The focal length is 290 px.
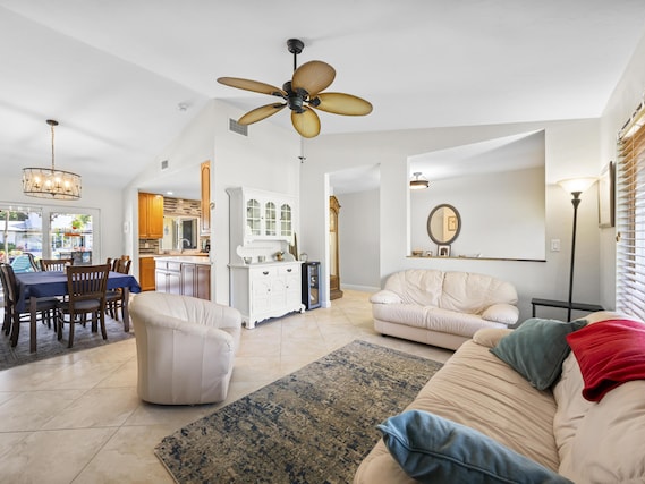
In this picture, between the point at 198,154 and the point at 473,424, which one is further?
the point at 198,154

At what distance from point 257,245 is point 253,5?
311 centimetres

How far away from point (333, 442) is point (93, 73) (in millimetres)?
4380

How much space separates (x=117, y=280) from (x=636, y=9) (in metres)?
5.26

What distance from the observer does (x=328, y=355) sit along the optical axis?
301 cm

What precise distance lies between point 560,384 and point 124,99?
5101 mm

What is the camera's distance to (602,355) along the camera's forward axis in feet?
4.03

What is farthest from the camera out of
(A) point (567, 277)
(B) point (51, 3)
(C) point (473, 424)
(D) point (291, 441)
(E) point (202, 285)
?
(E) point (202, 285)

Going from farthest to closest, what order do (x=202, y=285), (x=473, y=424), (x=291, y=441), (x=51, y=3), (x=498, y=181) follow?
(x=498, y=181), (x=202, y=285), (x=51, y=3), (x=291, y=441), (x=473, y=424)

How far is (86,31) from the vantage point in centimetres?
258

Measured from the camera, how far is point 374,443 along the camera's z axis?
173 centimetres

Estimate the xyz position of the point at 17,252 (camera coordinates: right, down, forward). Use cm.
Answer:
(-568, 19, 512)

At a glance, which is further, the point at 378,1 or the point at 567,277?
the point at 567,277

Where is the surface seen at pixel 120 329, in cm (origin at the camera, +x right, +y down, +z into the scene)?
(-276, 119, 382)

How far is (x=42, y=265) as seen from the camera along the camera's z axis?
4.36 metres

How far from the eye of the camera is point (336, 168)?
488cm

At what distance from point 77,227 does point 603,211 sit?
8.25 metres

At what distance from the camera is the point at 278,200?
465cm

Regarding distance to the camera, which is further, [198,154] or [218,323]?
[198,154]

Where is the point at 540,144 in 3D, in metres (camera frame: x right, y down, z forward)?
(2.83, -1.27, 3.95)

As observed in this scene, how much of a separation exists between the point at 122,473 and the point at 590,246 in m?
4.38

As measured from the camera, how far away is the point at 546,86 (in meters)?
2.75

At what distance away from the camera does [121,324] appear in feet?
13.2
